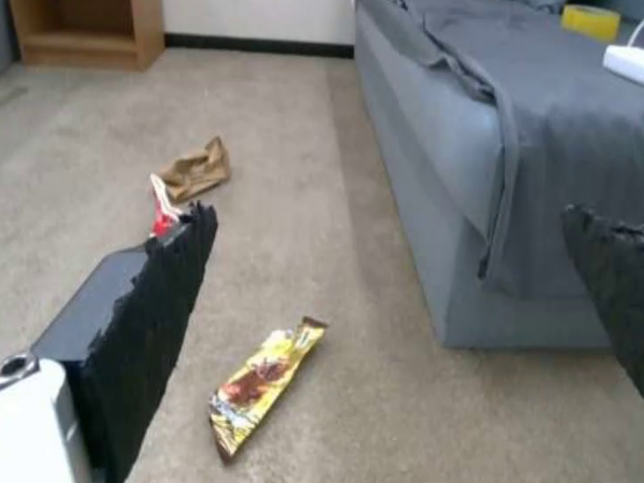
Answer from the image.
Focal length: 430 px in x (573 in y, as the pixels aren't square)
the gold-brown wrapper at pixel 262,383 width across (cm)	7.0
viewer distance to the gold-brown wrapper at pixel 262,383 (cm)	58.8
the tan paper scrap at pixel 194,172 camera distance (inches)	37.6
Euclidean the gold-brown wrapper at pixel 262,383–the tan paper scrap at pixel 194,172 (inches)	19.7
